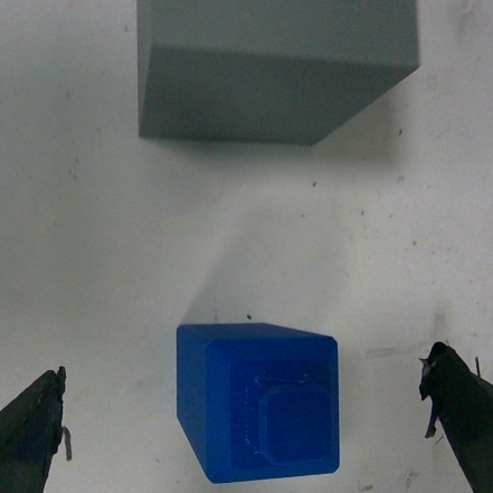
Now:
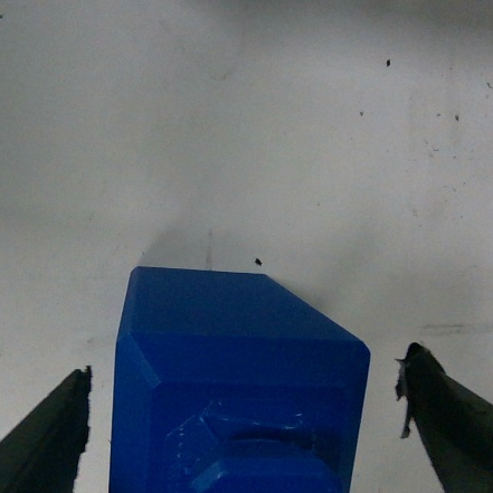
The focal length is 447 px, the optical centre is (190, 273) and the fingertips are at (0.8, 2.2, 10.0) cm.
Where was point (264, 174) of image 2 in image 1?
[247, 259]
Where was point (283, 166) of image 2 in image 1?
[258, 252]
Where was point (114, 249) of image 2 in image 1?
[153, 318]
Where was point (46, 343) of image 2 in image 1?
[108, 388]
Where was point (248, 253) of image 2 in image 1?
[241, 311]
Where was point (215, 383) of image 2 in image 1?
[260, 360]
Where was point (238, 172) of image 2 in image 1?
[230, 259]
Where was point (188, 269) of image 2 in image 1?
[208, 324]
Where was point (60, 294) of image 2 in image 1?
[117, 351]
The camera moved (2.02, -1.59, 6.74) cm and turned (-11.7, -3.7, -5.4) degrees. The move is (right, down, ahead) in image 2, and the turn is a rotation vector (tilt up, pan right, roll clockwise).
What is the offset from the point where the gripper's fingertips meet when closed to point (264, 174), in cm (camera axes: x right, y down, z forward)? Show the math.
In image 1: (247, 259)
Lens distortion: small
Without the rotation = (247, 259) rotated by (11.7, 3.7, 5.4) degrees = (284, 172)
Disparity in x = 284 − 264 = 20 px
Pixels from centre = 284 − 190 = 94 px
Depth = (focal length × move right − pixels from centre × move ahead) / disparity = (447 × 2.02 − 94 × 6.74) / 20 = (902.94 − 633.56) / 20 = 269.38 / 20 = 13.5 cm
Right of the camera = (x − centre x) × depth / focal length = (264 − 190) × 13.5 / 447 = 2.2 cm
Down from the camera = (y − centre y) × depth / focal length = (174 − 273) × 13.5 / 447 = -3.0 cm
From the fingertips = (right, down, depth) − fingertips = (2.2, -3.0, 13.5) − (0.8, 2.2, 10.0) = (1.4, -5.2, 3.5) cm
Would the fingertips close on that exact spot? no
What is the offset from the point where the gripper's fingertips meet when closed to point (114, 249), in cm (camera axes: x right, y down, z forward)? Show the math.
In image 1: (153, 318)
Lens distortion: small
Without the rotation = (153, 318) rotated by (11.7, 3.7, 5.4) degrees = (182, 224)
Disparity in x = 182 − 114 = 68 px
Pixels from centre = 182 − 190 = -8 px
Depth = (focal length × move right − pixels from centre × move ahead) / disparity = (447 × 2.02 − (-8) × 6.74) / 68 = (902.94 − (-53.92)) / 68 = 956.86 / 68 = 14.1 cm
Right of the camera = (x − centre x) × depth / focal length = (114 − 190) × 14.1 / 447 = -2.4 cm
Down from the camera = (y − centre y) × depth / focal length = (249 − 273) × 14.1 / 447 = -0.8 cm
From the fingertips = (right, down, depth) − fingertips = (-2.4, -0.8, 14.1) − (0.8, 2.2, 10.0) = (-3.2, -3.0, 4.1) cm
Would the fingertips close on that exact spot? no
